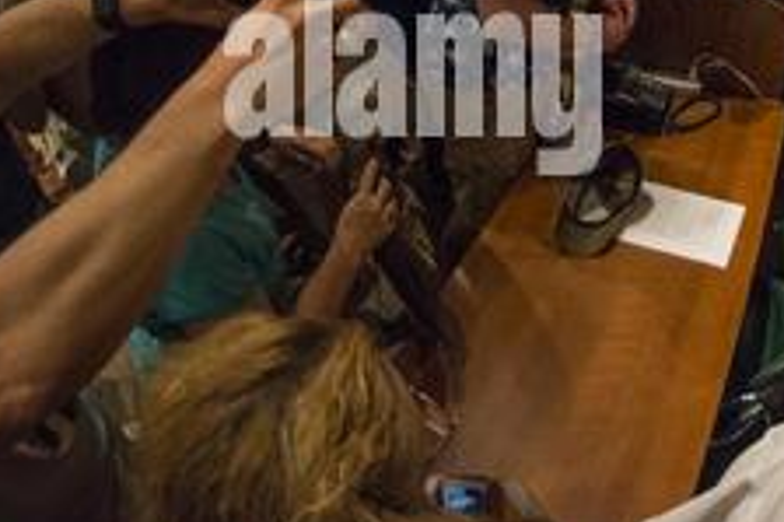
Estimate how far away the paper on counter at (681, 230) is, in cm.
274.5
